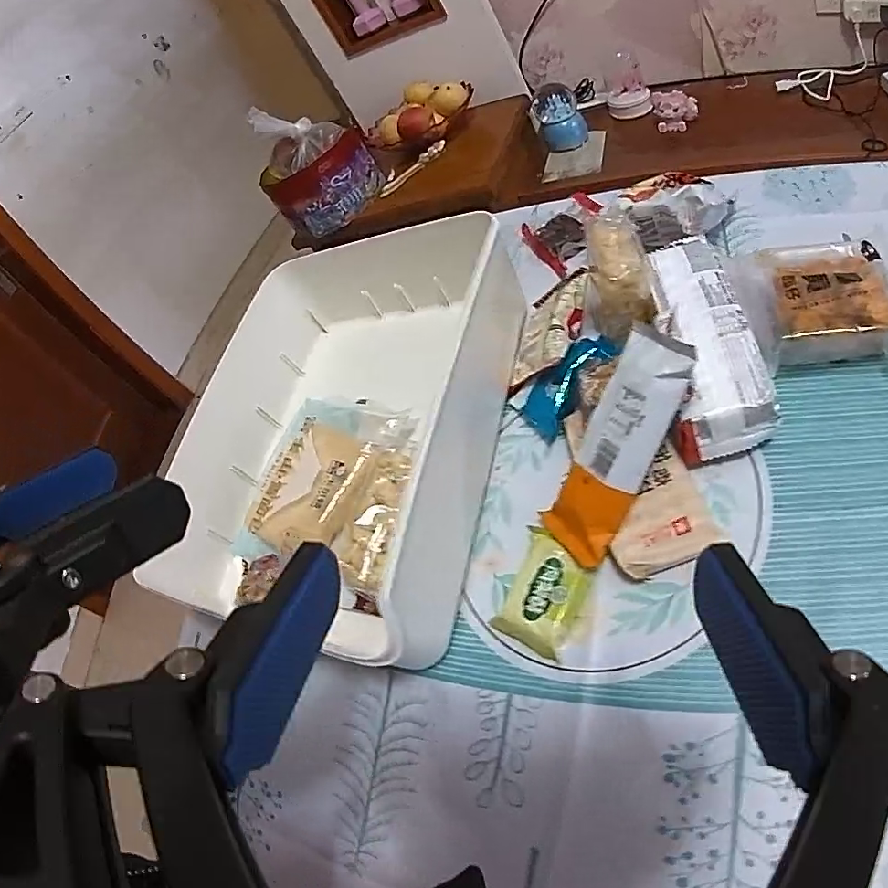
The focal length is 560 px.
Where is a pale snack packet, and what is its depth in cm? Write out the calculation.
Location: (629, 427)
Edge pixels: (567, 550), (670, 338)
Apparent size = √((670 − 567)² + (550 − 338)²) = 236 px
Actual size ≈ 12.8 cm
Depth = focal length × actual size ÷ apparent size = 560 × 12.8 ÷ 236 = 30.4 cm
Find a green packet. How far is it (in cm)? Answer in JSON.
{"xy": [542, 605], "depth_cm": 28.9}
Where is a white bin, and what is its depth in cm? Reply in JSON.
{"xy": [415, 316], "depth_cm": 49.7}
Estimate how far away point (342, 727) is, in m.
0.30
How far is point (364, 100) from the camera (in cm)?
123.6
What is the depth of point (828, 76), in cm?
97.7
